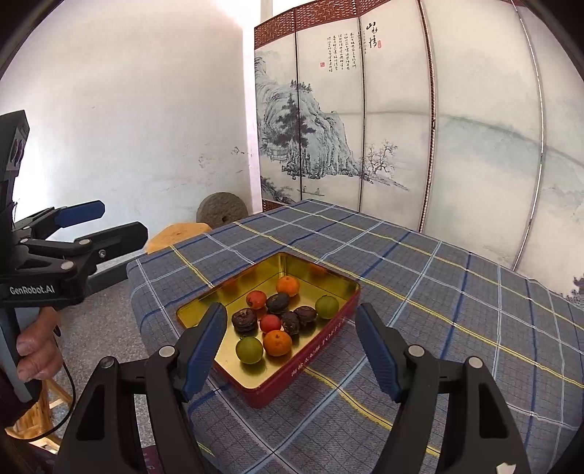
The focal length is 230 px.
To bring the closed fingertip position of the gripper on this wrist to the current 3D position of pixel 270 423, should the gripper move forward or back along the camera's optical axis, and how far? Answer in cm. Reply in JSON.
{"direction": "forward", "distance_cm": 6.1}

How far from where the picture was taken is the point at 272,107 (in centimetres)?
148.1

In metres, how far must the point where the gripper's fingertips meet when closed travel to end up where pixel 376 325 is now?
0.055

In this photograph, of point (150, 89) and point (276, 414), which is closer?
point (276, 414)

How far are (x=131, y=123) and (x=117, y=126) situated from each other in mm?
107

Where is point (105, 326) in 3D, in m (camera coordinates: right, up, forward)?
(-1.156, -0.496, 0.983)

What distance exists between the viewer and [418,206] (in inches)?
34.65

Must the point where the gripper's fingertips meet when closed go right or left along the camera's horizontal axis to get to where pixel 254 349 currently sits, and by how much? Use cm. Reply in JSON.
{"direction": "left", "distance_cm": 4.6}

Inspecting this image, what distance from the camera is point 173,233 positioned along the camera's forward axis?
103.5 cm

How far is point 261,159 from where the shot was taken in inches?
71.13

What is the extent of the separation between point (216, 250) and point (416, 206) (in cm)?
85.3

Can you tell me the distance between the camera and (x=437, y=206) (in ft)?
2.607

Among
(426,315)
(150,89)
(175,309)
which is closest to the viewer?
(426,315)

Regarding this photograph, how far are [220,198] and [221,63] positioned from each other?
3.867 feet

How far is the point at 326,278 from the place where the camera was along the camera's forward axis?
383mm

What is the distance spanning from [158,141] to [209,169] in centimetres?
50.3

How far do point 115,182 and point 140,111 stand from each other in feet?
1.762

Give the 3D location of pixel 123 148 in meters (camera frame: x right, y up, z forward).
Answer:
(-1.151, 0.685, 1.122)

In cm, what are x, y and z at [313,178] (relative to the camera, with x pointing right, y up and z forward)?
(15.8, 48.0, 150.4)

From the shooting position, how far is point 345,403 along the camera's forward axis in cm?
20.7

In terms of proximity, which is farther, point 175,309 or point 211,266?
point 211,266

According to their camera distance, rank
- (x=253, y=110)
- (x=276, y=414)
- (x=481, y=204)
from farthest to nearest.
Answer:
(x=253, y=110)
(x=481, y=204)
(x=276, y=414)

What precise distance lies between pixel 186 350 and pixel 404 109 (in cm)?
112.3

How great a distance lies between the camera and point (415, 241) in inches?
22.25

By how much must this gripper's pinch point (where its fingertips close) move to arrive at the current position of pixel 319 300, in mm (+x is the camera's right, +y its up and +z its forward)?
(43, -45, 208)

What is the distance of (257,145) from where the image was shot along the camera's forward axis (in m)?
1.773

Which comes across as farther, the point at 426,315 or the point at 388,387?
the point at 426,315
